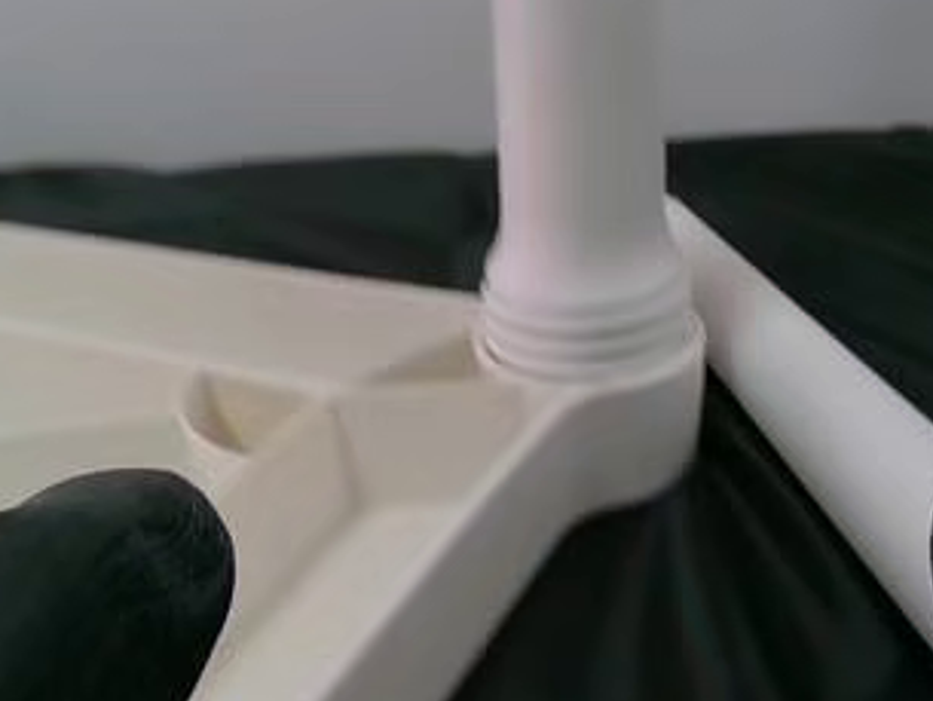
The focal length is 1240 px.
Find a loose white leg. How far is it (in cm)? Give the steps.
Position in the image: (824, 399)
Edges: (805, 488), (911, 405)
Size in pixels = √((911 − 805)² + (488 − 405)²) = 135 px
Real size ≈ 3.0 cm
Distance = focal length × real size ÷ size in pixels = 1240 × 3.0 ÷ 135 = 27.6 cm
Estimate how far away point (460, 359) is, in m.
0.303
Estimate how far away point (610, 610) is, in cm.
26.6
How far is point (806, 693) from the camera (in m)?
0.241
